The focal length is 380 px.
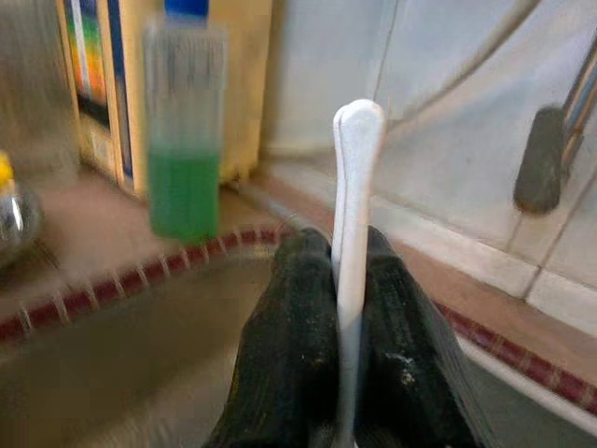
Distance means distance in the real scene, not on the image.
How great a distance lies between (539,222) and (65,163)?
1.419 ft

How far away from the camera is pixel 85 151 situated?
1.230ft

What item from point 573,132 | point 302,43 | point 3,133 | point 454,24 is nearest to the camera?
point 573,132

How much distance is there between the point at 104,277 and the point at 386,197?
0.847 ft

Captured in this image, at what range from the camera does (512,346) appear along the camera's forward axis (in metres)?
0.268

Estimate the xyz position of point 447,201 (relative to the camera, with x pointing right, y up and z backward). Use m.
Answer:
(0.134, 0.016, -0.337)

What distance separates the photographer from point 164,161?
0.919 ft

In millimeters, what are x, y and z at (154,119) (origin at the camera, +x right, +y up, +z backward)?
(-102, 70, -266)

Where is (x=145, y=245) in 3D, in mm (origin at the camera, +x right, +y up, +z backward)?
(-125, -23, -309)

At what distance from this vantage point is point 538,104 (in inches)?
10.73

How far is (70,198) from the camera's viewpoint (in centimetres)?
35.0

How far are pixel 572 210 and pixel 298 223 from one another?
227 millimetres

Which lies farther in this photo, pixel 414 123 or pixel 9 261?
pixel 414 123

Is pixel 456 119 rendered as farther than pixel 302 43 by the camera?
No

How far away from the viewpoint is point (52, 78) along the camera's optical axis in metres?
0.340

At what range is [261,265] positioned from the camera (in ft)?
1.149

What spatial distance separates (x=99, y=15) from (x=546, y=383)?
1.349 feet

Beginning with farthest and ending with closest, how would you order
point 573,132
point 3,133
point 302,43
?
point 302,43, point 3,133, point 573,132

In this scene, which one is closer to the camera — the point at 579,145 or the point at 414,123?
the point at 579,145

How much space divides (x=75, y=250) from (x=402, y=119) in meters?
0.296

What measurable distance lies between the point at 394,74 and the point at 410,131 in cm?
5.3

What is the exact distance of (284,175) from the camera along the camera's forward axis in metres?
0.447

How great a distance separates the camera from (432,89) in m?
0.319
